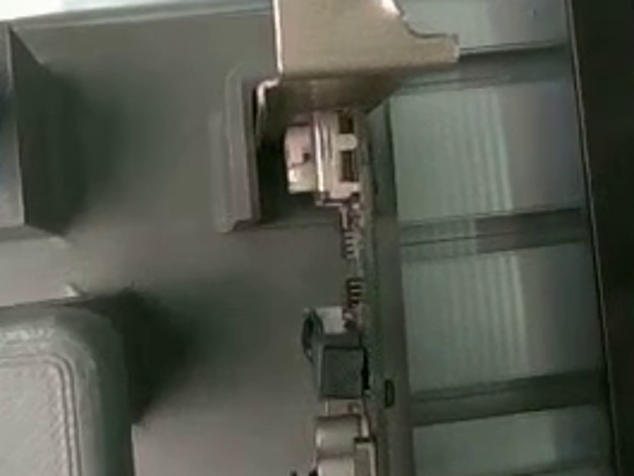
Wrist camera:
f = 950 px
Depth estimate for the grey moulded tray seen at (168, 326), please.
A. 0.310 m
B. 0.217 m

B. 0.217 m

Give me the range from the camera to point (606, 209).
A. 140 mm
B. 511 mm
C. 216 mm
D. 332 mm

C. 216 mm

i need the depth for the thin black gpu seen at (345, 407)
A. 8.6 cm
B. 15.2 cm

B. 15.2 cm

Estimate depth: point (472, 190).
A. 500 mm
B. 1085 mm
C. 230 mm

C. 230 mm

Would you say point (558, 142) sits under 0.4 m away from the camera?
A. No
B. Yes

B. Yes

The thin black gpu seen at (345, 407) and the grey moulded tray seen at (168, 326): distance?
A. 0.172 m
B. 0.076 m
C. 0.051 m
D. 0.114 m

B. 0.076 m

